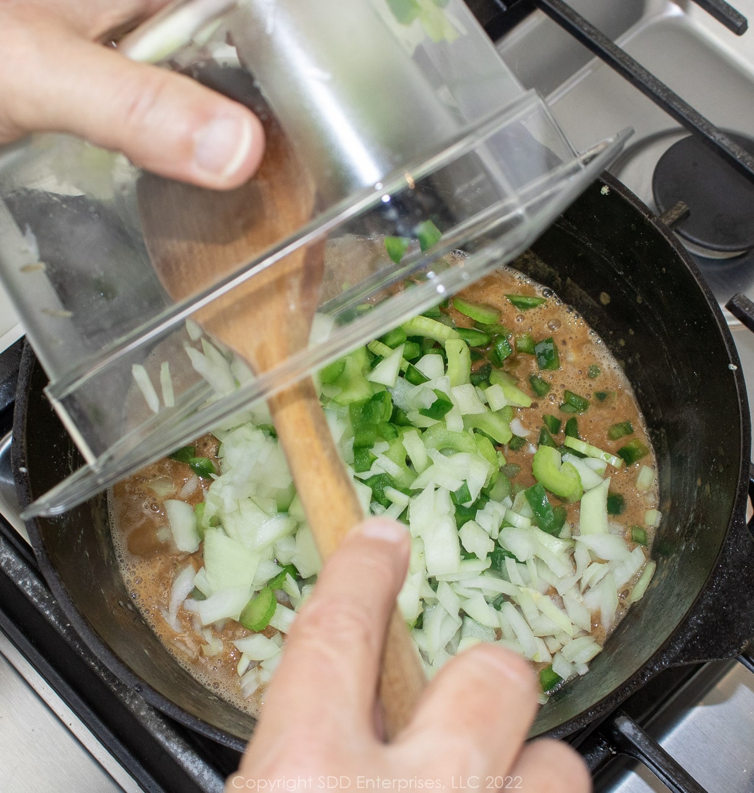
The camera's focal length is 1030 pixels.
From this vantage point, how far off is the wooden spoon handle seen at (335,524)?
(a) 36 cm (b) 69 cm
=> a
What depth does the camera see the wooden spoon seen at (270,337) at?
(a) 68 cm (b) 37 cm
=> b
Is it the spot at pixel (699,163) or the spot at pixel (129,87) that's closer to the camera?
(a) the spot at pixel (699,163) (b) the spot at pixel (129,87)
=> b
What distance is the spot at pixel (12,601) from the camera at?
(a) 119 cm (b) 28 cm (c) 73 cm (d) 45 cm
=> d
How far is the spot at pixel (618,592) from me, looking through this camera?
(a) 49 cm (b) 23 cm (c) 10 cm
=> a
